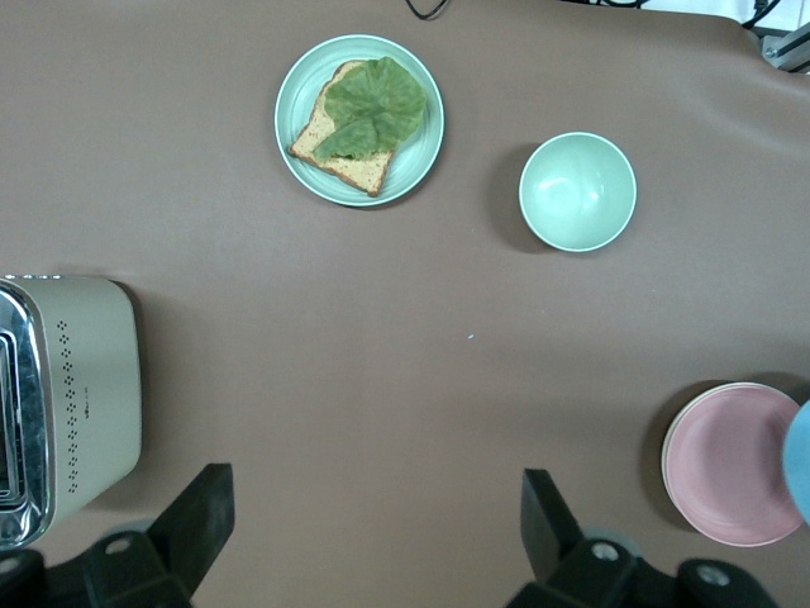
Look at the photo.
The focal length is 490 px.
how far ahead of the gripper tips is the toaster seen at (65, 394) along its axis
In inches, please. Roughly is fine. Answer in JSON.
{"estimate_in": 12}
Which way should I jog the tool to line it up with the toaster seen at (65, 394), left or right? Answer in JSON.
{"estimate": "left"}
